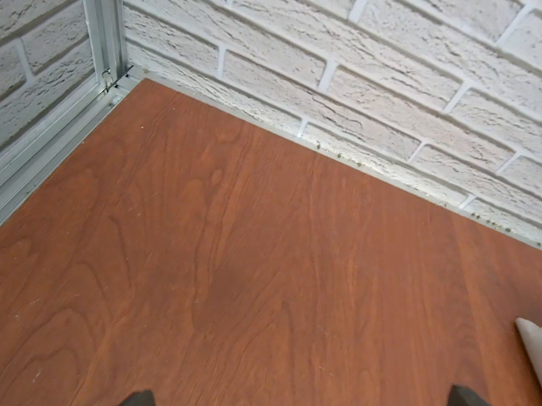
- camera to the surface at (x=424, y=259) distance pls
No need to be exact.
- 40 cm
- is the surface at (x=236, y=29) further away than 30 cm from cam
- yes
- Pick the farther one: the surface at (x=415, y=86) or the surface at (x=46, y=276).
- the surface at (x=415, y=86)
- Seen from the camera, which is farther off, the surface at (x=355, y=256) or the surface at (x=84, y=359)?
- the surface at (x=355, y=256)
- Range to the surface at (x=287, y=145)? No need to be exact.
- 47 cm
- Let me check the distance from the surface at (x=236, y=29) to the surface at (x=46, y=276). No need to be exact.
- 35 cm
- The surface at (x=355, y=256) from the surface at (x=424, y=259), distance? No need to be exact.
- 11 cm
